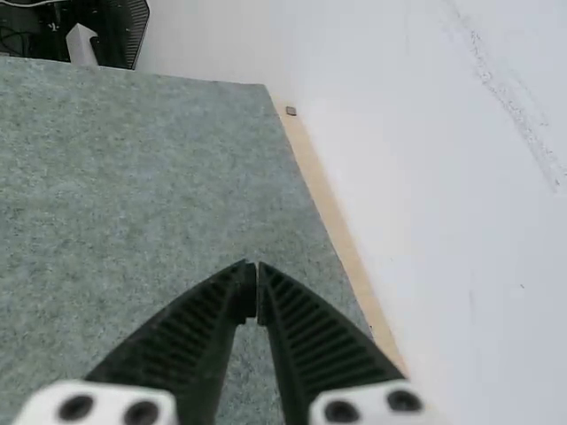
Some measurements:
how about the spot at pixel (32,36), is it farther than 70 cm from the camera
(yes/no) Yes
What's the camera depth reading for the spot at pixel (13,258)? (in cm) ~31.0 cm
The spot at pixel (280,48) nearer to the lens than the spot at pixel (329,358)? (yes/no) No
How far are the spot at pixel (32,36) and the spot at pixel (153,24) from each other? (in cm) ~48.2 cm
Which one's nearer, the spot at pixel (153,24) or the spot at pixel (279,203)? The spot at pixel (279,203)
